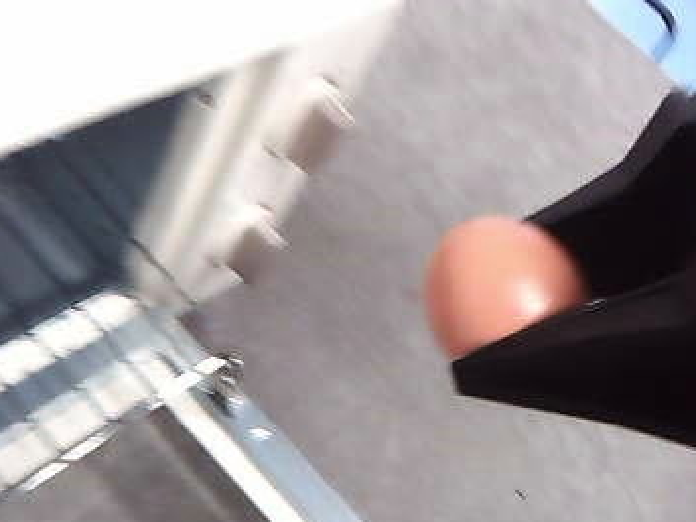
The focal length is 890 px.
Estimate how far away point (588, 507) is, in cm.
51.9
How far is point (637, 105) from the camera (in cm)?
81.0
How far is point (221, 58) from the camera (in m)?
0.273
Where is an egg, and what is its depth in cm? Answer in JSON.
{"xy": [501, 276], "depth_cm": 22.8}
